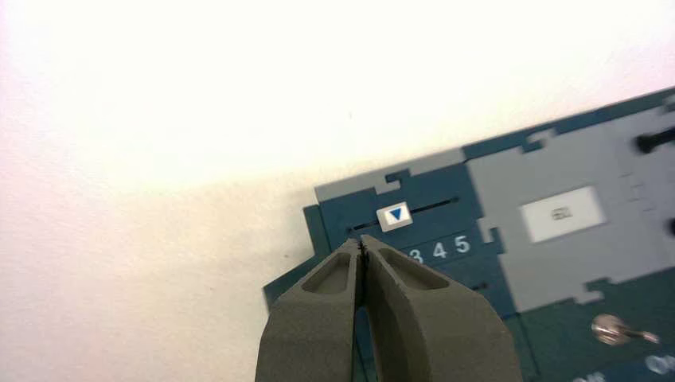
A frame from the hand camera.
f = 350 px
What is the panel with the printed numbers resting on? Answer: The panel is resting on a pale, brightly lit surface.
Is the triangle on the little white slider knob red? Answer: No, it's blue.
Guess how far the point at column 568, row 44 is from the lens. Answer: Around 13.0 inches.
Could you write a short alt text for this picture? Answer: A dark gripper reaches over a blue and grey control panel lying on a pale surface.
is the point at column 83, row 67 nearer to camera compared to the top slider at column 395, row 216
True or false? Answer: False.
